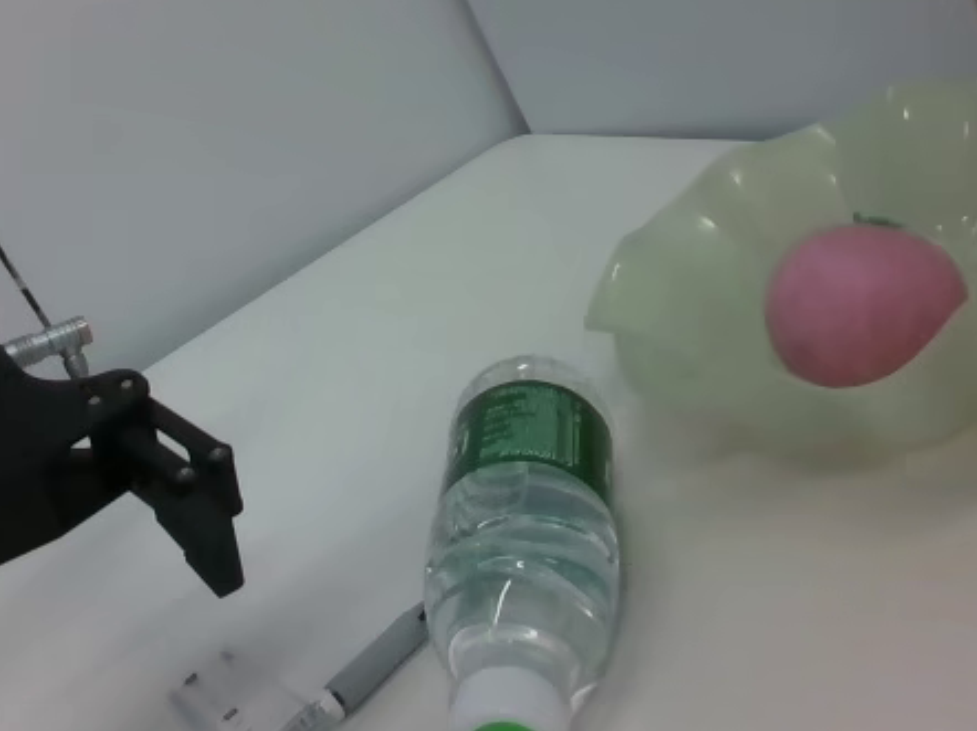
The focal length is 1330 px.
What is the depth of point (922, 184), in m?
0.54
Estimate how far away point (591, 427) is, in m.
0.46
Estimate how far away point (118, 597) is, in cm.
60.2
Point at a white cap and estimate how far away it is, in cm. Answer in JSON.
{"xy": [511, 721], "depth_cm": 34.5}
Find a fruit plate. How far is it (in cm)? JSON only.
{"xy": [942, 160], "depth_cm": 54.0}
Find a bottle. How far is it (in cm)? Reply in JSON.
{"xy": [524, 557], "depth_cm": 38.8}
